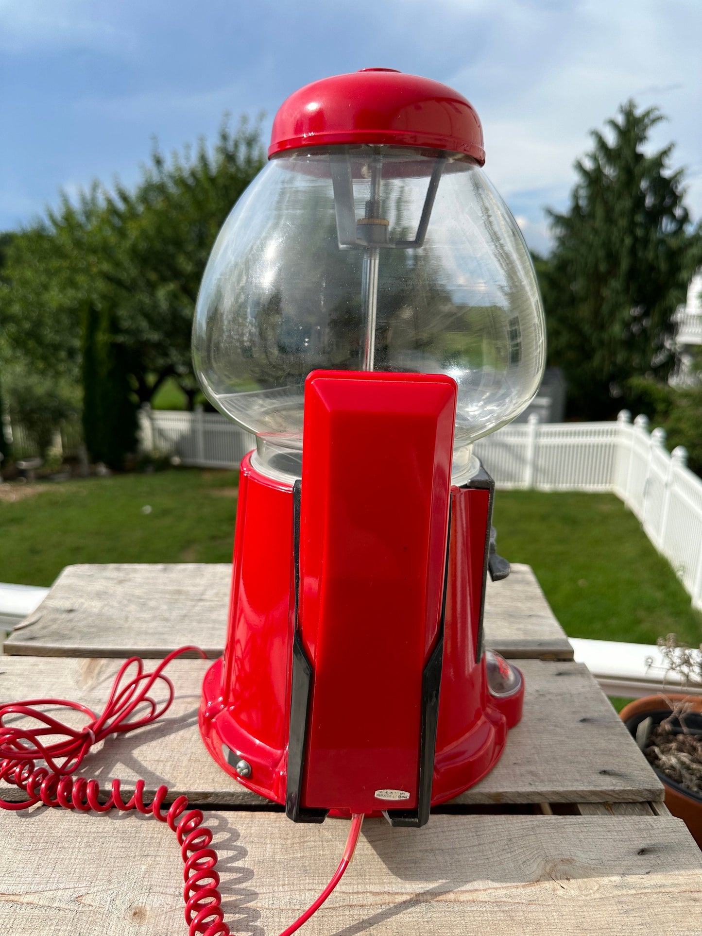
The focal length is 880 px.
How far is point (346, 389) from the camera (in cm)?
36.0
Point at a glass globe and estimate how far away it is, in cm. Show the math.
Location: (367, 292)
Opposite edges: (196, 312), (536, 278)
Span in the image = sqrt((536 - 196)^2 + (312 - 278)^2) = 342 px
Actual span ≈ 19.1 cm
Depth = focal length * actual span / span in the image = 880 * 19.1 / 342 = 49.1 cm
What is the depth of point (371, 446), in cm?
35.7
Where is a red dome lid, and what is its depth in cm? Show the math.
Location: (378, 113)
Opposite edges: (277, 113), (477, 117)
Span in the image = sqrt((477 - 277)^2 + (117 - 113)^2) = 200 px
Actual span ≈ 9.2 cm
Depth = focal length * actual span / span in the image = 880 * 9.2 / 200 = 40.5 cm
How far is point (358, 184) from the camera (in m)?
0.457
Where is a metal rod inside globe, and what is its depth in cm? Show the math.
Location: (370, 271)
Opposite edges: (367, 369), (376, 155)
Span in the image = sqrt((376 - 367)^2 + (369 - 155)^2) = 214 px
Actual span ≈ 11.5 cm
Depth = focal length * actual span / span in the image = 880 * 11.5 / 214 = 47.3 cm
